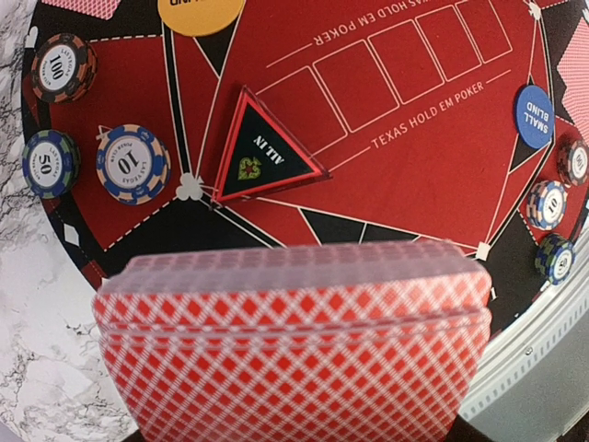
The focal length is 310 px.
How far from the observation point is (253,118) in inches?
6.14

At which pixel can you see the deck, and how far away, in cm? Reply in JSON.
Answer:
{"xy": [294, 350], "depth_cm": 4.0}

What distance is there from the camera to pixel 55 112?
0.14 meters

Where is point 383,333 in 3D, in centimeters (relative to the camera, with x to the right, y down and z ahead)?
(1.1, 1.5, 4.0)

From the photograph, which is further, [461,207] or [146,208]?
[461,207]

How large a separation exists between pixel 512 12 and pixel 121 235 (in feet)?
1.03

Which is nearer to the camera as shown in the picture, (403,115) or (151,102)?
(151,102)

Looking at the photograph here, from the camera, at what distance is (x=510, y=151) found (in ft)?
0.61

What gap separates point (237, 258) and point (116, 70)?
16.1 centimetres

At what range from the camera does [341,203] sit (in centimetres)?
18.0

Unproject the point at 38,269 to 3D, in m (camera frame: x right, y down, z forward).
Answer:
(-0.186, 0.030, 0.165)

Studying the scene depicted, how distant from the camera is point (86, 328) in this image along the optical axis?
183mm

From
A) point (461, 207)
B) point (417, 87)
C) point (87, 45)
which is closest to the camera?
point (87, 45)

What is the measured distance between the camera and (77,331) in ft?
0.60

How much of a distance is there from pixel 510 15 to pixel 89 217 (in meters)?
0.32

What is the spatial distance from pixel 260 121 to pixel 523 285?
0.25m

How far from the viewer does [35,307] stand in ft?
0.57

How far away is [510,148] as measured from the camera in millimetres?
186
